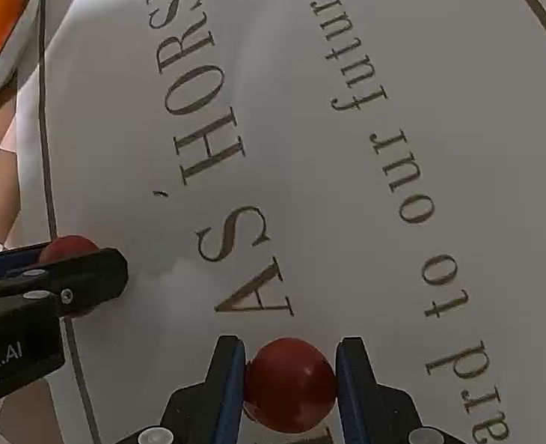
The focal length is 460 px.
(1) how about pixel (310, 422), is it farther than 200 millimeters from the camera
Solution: no
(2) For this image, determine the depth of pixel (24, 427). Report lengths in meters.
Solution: The distance from the camera to pixel (24, 427) is 0.186 meters.
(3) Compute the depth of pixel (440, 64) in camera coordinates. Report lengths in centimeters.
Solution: Relative to the camera, pixel (440, 64) sits at a depth of 14.7 centimeters.
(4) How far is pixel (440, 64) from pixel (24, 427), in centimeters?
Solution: From pixel (440, 64) to pixel (24, 427) it is 24.0 centimeters.
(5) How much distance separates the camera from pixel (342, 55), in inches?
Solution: From the viewpoint of this photo, pixel (342, 55) is 6.3 inches away.
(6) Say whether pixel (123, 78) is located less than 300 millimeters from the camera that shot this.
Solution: yes
